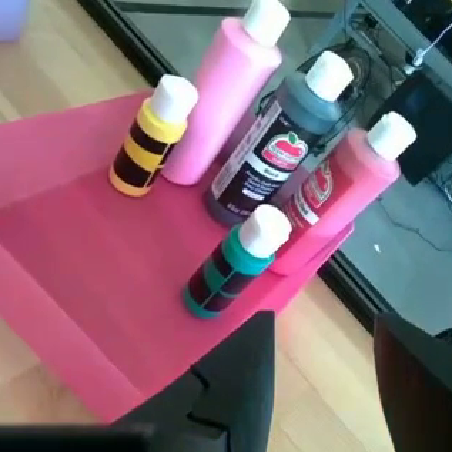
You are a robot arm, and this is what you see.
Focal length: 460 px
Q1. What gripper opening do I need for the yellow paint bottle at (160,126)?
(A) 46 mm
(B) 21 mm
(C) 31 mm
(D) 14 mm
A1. C

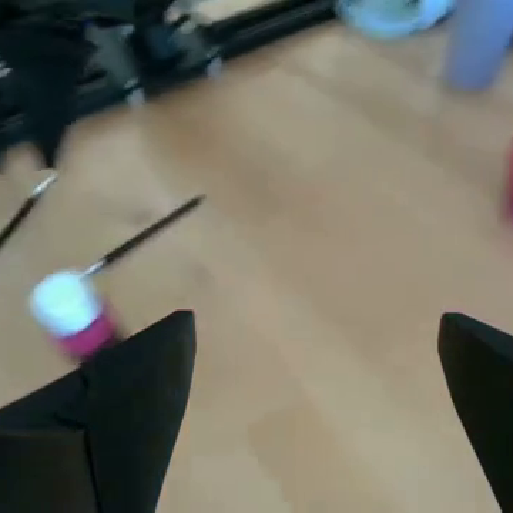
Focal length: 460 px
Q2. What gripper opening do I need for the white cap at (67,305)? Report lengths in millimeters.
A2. 32 mm

